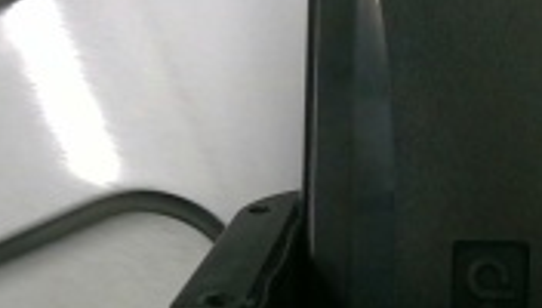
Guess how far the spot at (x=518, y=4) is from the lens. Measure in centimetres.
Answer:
Approximately 7.5cm.
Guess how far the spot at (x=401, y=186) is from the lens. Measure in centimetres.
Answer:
Approximately 7.5cm.
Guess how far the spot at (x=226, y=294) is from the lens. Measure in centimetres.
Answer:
Approximately 6.7cm.
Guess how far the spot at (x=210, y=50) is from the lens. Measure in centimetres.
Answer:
Approximately 12.1cm.
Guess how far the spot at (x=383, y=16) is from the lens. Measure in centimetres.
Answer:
Approximately 7.8cm.
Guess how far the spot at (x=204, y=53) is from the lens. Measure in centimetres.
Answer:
Approximately 12.1cm.
